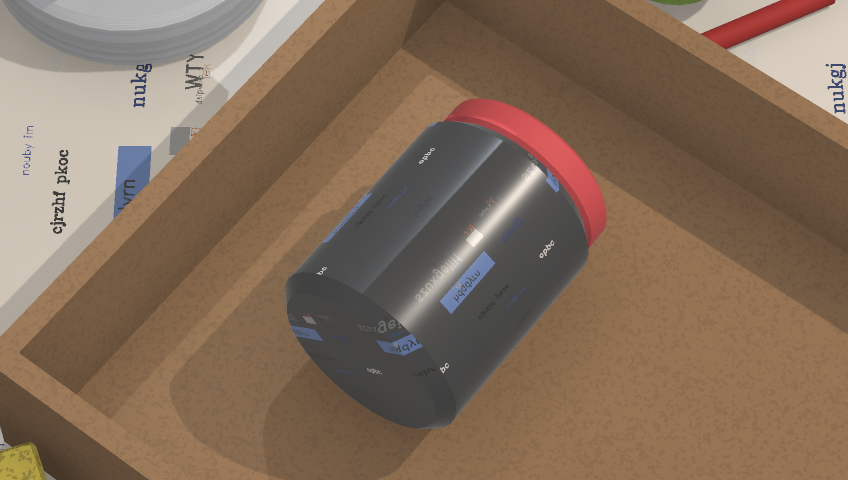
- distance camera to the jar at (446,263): 41 inches.
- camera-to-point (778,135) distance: 44 inches.
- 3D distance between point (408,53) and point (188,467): 9 inches.
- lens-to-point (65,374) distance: 43 inches.
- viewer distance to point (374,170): 46 inches.
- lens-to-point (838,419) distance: 43 inches.
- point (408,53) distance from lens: 47 inches.
